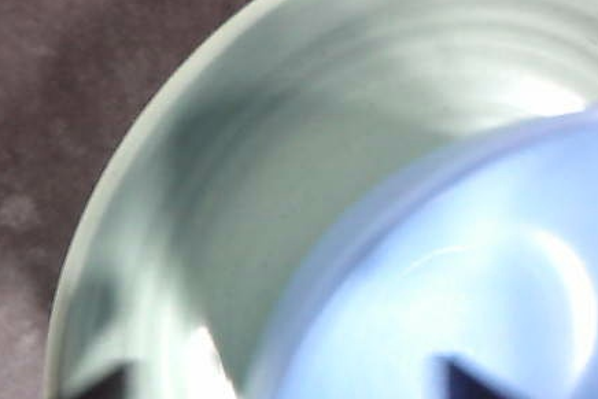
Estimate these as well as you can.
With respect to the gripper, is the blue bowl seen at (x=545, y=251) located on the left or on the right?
right
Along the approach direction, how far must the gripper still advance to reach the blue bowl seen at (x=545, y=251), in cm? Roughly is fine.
4 centimetres or so.
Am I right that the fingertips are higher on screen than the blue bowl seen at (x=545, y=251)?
No.
